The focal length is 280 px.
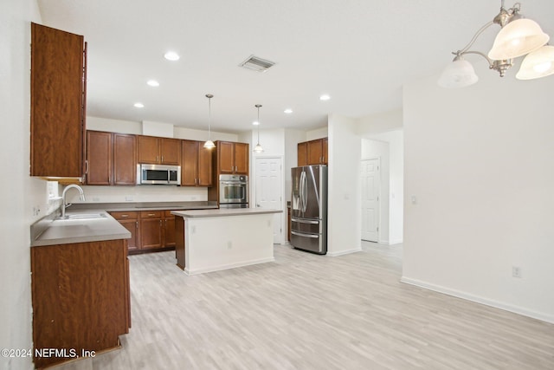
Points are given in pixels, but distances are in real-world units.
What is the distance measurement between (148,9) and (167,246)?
458 cm

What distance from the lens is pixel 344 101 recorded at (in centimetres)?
465

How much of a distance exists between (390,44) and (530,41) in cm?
159

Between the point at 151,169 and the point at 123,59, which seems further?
the point at 151,169

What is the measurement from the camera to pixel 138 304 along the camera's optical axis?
3051 mm

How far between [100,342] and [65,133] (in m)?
1.62

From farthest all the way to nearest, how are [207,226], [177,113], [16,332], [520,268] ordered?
1. [177,113]
2. [207,226]
3. [520,268]
4. [16,332]

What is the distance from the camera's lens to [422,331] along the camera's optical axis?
246 centimetres

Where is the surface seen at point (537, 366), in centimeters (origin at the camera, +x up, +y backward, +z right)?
(-130, -197, 187)

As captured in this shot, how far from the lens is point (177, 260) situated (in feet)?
15.4

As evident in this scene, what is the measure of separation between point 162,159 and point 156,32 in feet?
12.2

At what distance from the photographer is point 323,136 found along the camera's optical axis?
261 inches

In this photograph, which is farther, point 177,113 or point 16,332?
point 177,113

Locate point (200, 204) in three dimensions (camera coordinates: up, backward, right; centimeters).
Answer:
(-46, -662, -184)

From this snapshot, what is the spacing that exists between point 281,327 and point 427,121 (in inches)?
121

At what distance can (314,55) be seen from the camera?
299 centimetres

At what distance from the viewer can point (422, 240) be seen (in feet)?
12.0

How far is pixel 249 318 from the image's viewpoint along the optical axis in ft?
8.92

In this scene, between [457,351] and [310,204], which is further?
[310,204]

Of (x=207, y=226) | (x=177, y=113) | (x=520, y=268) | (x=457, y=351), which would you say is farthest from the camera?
(x=177, y=113)

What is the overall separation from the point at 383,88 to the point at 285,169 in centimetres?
307

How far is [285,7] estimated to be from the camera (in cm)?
219

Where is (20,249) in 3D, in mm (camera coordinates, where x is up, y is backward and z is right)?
(-387, -1640, -1530)
